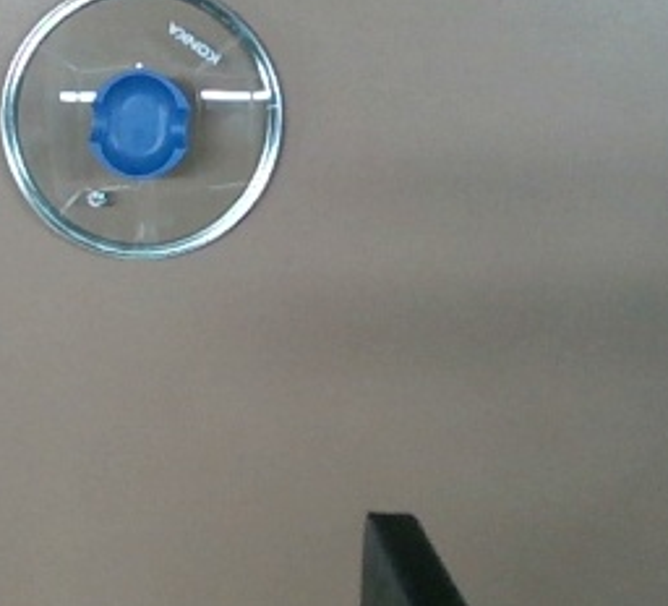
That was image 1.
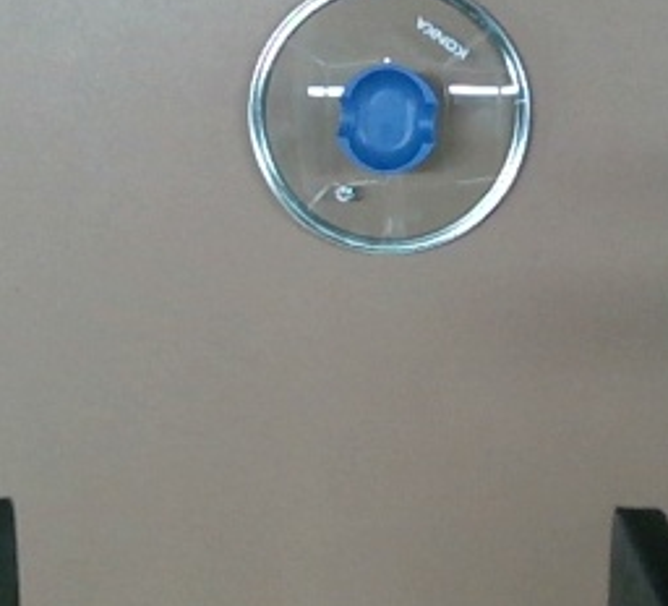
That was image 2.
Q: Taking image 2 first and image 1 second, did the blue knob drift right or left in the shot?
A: left
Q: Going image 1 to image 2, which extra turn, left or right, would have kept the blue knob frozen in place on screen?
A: right
